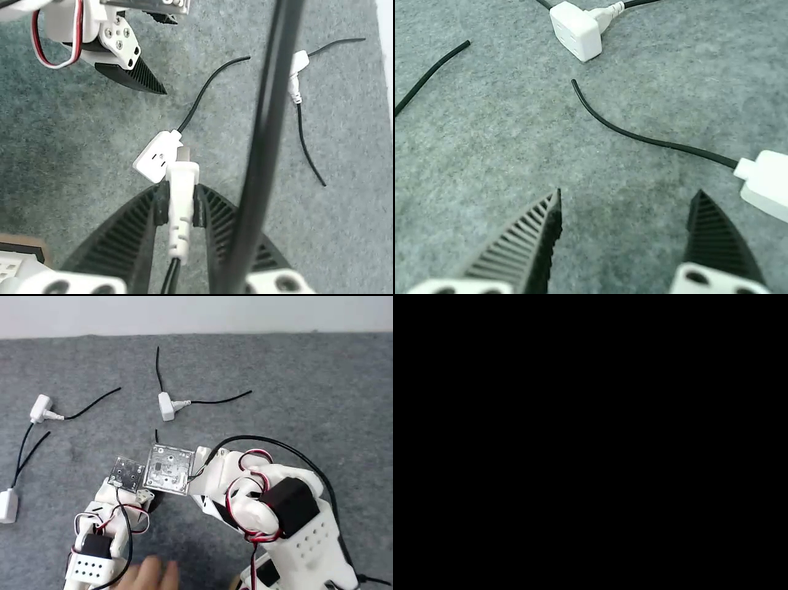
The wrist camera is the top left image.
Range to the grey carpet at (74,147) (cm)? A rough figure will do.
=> approximately 26 cm
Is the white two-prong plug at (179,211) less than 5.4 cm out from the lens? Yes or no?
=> no
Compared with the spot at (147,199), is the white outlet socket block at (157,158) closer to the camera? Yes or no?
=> no
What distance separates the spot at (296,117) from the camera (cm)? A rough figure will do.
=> approximately 36 cm
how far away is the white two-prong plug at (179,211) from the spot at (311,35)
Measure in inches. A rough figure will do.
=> approximately 13 in
